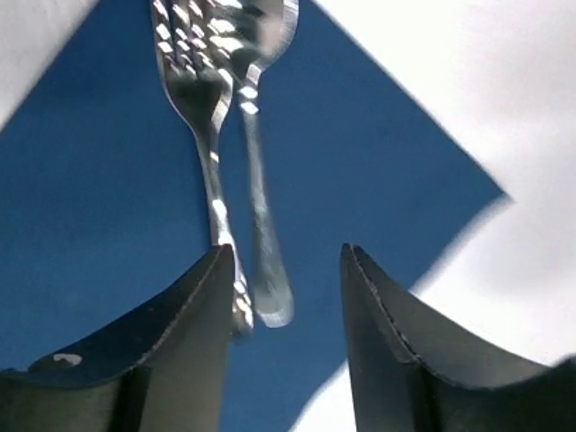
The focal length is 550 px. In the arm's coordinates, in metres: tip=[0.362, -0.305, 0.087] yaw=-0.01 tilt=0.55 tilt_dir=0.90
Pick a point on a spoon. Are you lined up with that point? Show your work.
Spoon: pixel (249, 7)
Where the gripper would land: (218, 154)
Gap right in the picture ≈ 0.011 m
Gap up in the picture ≈ 0.055 m
Picture right, in the arm's axes = (cos(yaw), sin(yaw)) = (cos(-0.01), sin(-0.01)) = (1.000, -0.010)
Picture up, in the arm's axes = (-sin(yaw), cos(yaw)) = (0.010, 1.000)
Move = gap right × picture right + gap up × picture up = 0.011 × (1.000, -0.010) + 0.055 × (0.010, 1.000) = (0.012, 0.055) m
Target = tip + move = (0.362, -0.305) + (0.012, 0.055) = (0.374, -0.250) m
Length of the move = √(0.012² + 0.055²) = 0.056 m
Lined up (within 0.02 m)? 0.056 ≥ 0.02, so no
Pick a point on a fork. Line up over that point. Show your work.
Fork: pixel (196, 85)
Where the gripper would land: (218, 154)
Gap right in the picture ≈ -0.006 m
Gap up in the picture ≈ 0.028 m
Picture right, in the arm's axes = (cos(yaw), sin(yaw)) = (cos(-0.01), sin(-0.01)) = (1.000, -0.010)
Picture up, in the arm's axes = (-sin(yaw), cos(yaw)) = (0.010, 1.000)
Move = gap right × picture right + gap up × picture up = -0.006 × (1.000, -0.010) + 0.028 × (0.010, 1.000) = (-0.006, 0.028) m
Target = tip + move = (0.362, -0.305) + (-0.006, 0.028) = (0.356, -0.277) m
Length of the move = √((-0.006)² + 0.028²) = 0.029 m
Lined up before moving (within 0.02 m)? 0.029 ≥ 0.02, so no
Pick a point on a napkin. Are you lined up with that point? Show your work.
Napkin: pixel (78, 218)
Where the gripper would land: (218, 154)
Gap right in the picture ≈ -0.055 m
Gap up in the picture ≈ -0.019 m
Picture right, in the arm's axes = (cos(yaw), sin(yaw)) = (cos(-0.01), sin(-0.01)) = (1.000, -0.010)
Picture up, in the arm's axes = (-sin(yaw), cos(yaw)) = (0.010, 1.000)
Move = gap right × picture right + gap up × picture up = -0.055 × (1.000, -0.010) + (-0.019) × (0.010, 1.000) = (-0.055, -0.018) m
Target = tip + move = (0.362, -0.305) + (-0.055, -0.018) = (0.307, -0.323) m
Length of the move = √((-0.055)² + (-0.018)²) = 0.058 m
Lined up (within 0.02 m)? 0.058 ≥ 0.02, so no
